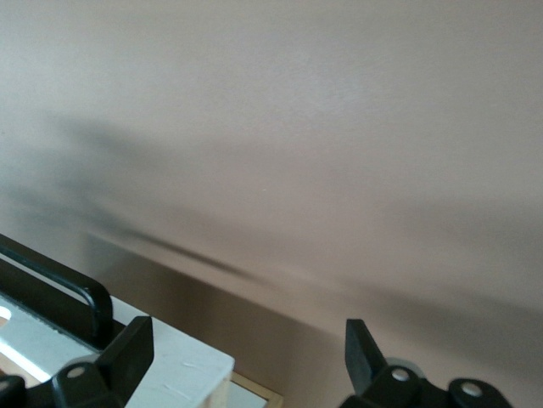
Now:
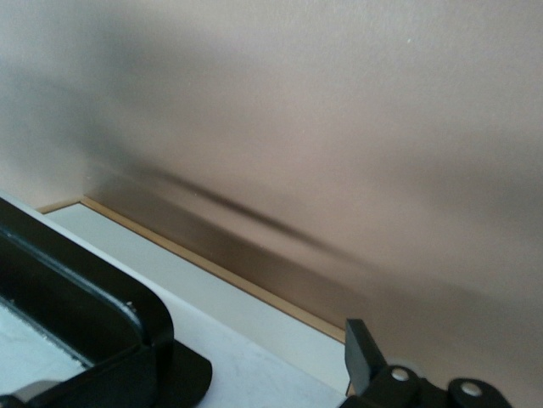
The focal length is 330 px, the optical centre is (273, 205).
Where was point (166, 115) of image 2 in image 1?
[134, 231]
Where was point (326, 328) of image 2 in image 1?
[246, 384]
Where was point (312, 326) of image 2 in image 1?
[236, 383]
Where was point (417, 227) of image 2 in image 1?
[290, 303]
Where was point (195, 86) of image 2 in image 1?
[151, 213]
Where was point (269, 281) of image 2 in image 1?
hidden
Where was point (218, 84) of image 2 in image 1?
[165, 212]
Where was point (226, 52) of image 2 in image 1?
[168, 193]
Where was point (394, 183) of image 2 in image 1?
[272, 274]
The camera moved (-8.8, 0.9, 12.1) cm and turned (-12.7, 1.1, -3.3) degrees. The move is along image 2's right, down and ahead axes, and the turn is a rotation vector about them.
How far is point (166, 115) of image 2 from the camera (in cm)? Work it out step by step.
In image 1: (134, 231)
Lens distortion: small
Without the rotation = (134, 231) rotated by (12.7, -1.1, 3.3) degrees = (126, 149)
Shift in x = 126 - 166 = -40 px
Pixels from centre = 126 - 273 = -147 px
Depth = (focal length * move right - pixels from centre * move ahead) / shift = (330 * (-8.8) - (-147) * 12.1) / (-40) = (-2904 - (-1778.7)) / (-40) = -1125.3 / (-40) = 28.1 cm
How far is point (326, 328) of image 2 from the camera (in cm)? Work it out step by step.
In image 1: (246, 384)
Lens distortion: small
Without the rotation = (246, 384) rotated by (12.7, -1.1, 3.3) degrees = (235, 297)
Shift in x = 235 - 326 = -91 px
Pixels from centre = 235 - 273 = -38 px
Depth = (focal length * move right - pixels from centre * move ahead) / shift = (330 * (-8.8) - (-38) * 12.1) / (-91) = (-2904 - (-459.8)) / (-91) = -2444.2 / (-91) = 26.9 cm
